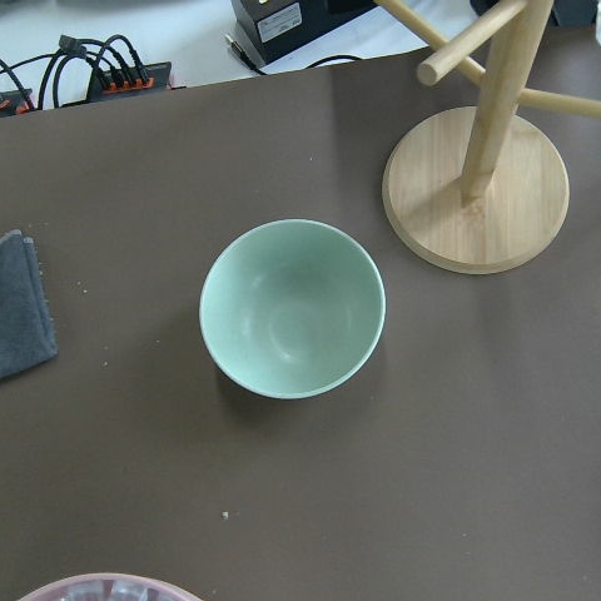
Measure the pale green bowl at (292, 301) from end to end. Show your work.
Actual size ≈ 13.3 cm
Edges: (226, 374), (357, 243)
Apparent size = √((357 − 226)² + (374 − 243)²) = 185 px
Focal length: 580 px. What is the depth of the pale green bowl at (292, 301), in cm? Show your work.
Distance = focal length × actual size ÷ apparent size = 580 × 13.3 ÷ 185 = 41.7 cm
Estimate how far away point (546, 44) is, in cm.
52.1
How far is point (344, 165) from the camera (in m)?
0.505
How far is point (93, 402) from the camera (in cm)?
46.7
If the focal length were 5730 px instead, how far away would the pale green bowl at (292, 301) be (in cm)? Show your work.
Distance = focal length × actual size ÷ apparent size = 5730 × 13.3 ÷ 185 = 411.9 cm
